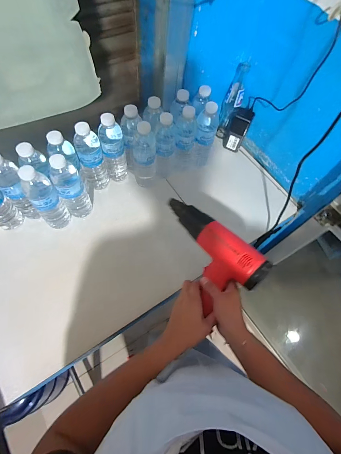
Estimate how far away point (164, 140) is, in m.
0.638
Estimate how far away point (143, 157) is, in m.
0.608
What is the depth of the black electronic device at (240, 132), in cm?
76.8
